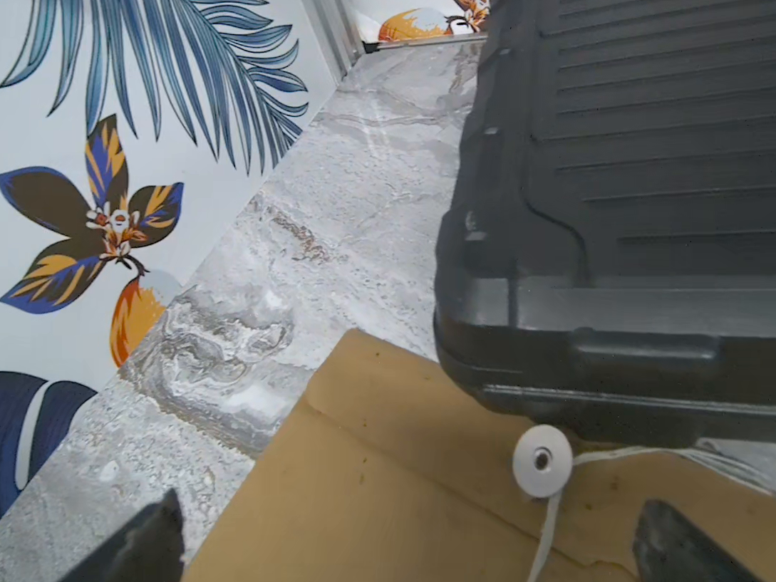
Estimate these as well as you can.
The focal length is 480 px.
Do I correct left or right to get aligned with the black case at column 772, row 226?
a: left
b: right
b: right

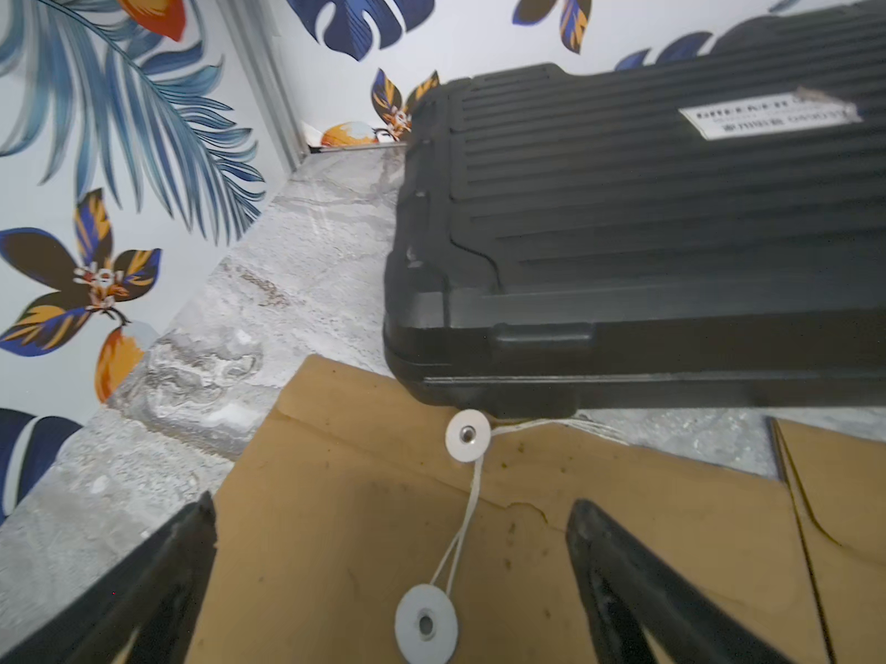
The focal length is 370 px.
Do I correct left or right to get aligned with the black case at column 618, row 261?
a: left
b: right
b: right

